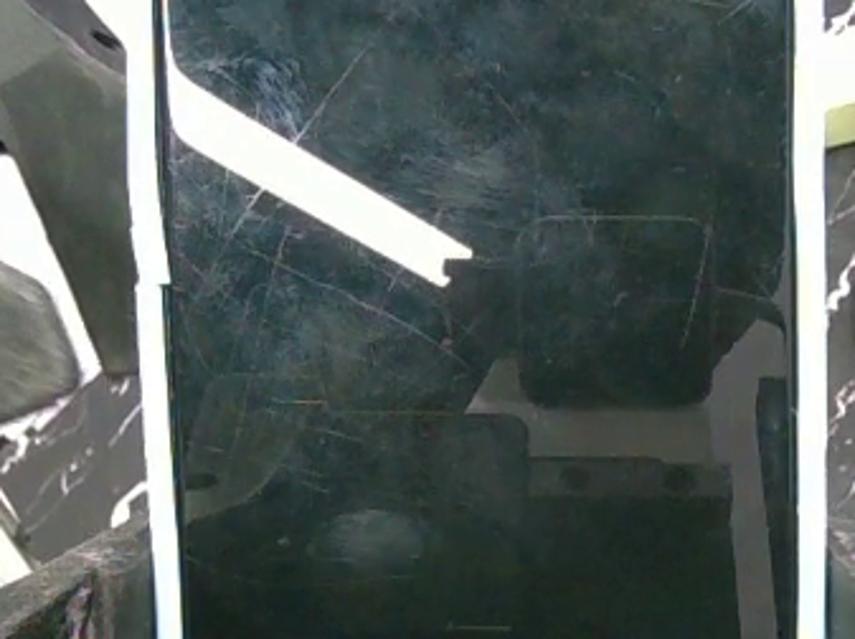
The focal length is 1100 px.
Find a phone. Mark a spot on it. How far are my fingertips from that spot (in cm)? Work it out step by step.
Where the fingertips would meet: pixel (494, 524), depth ≈ 14.9 cm
Phone: pixel (480, 216), depth ≈ 11.6 cm
Forward = object depth − fingertip depth = 11.6 − 14.9 = -3.3 cm
Right of the fingertips ≈ 0.0 cm
Down from the fingertips ≈ -3.6 cm
Distance = √(forward² + right² + down²) = √((-3.3)² + 0.0² + (-3.6)²) = 4.9 cm
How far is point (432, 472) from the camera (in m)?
0.118
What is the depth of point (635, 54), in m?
0.114
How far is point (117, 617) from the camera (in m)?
0.115
